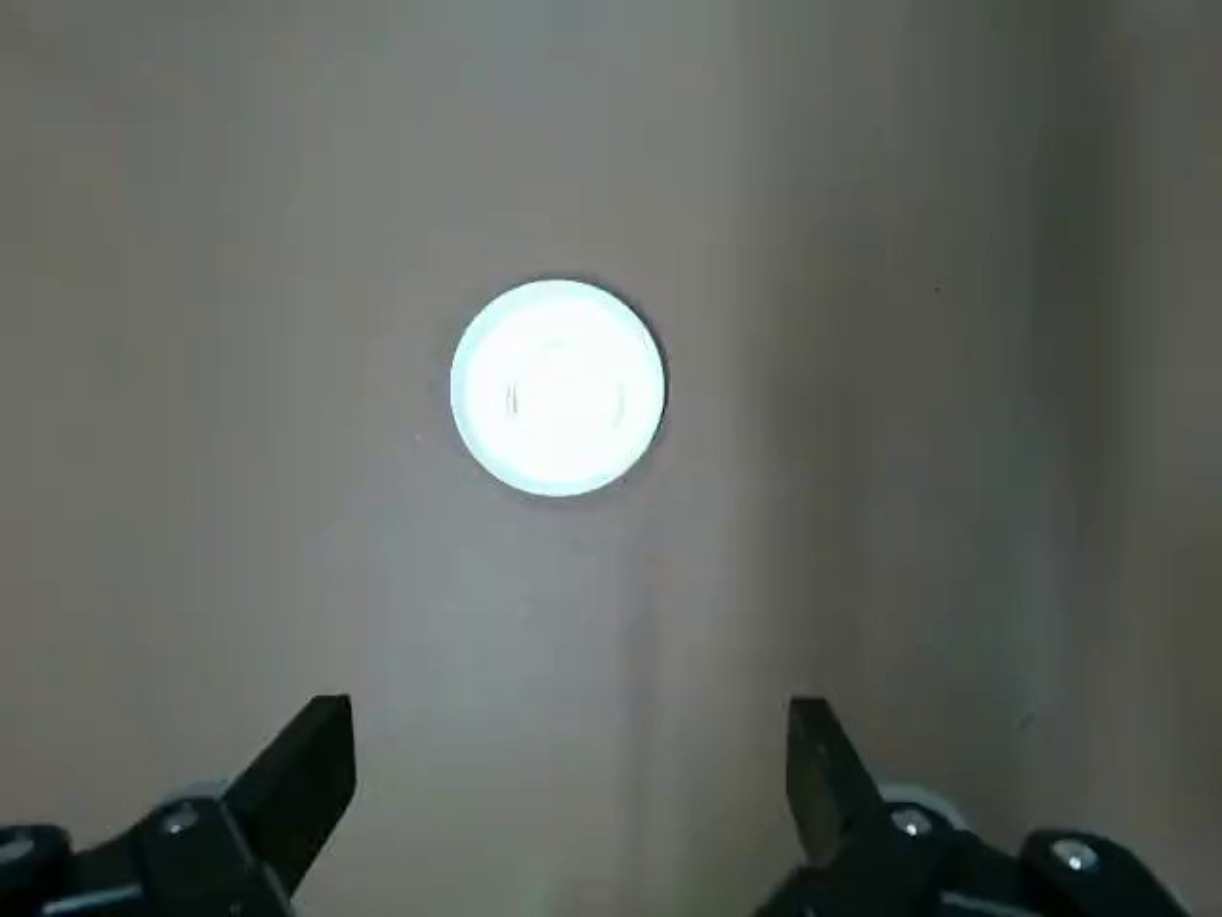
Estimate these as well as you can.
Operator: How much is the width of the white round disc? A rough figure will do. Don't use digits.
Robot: nineteen centimetres
